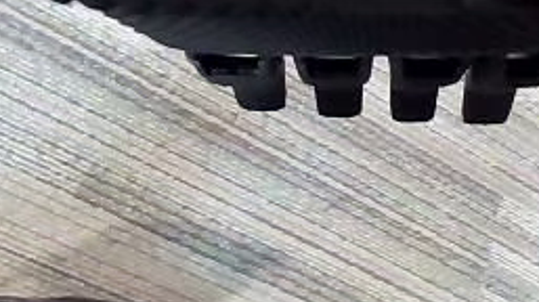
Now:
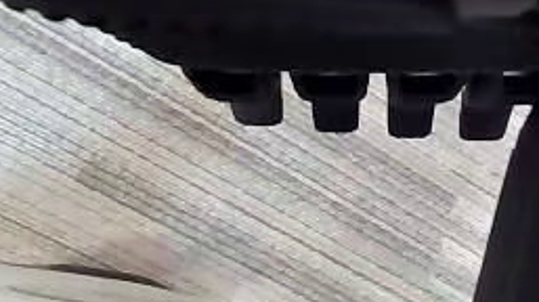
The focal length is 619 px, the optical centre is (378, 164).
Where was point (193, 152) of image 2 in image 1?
[209, 157]
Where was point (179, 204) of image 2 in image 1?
[196, 219]
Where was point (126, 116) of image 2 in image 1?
[130, 119]
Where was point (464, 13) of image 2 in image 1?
on the gripper
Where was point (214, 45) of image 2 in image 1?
on the gripper
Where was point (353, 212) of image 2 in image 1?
[391, 219]
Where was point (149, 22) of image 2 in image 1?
on the gripper
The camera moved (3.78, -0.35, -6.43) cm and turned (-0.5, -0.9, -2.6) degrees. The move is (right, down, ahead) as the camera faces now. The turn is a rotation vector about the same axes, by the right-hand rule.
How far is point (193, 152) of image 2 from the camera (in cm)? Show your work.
Same point in image 1: (209, 157)
Lens distortion: small
Corrected for the turn = (209, 157) rotated by (0.5, 0.9, 2.6) degrees = (220, 144)
Parallax in x = 220 − 193 = 27 px
Pixels from centre = 220 − 378 = -158 px
Depth = (focal length × move right − pixels from centre × move ahead) / parallax = (619 × 3.78 − (-158) × (-6.43)) / 27 = (2339.82 − 1015.94) / 27 = 1323.88 / 27 = 49.0 cm
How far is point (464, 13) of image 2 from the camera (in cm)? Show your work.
Same point in image 1: it moves with the camera, so can't triangulate
Depth ≈ 6.0 cm
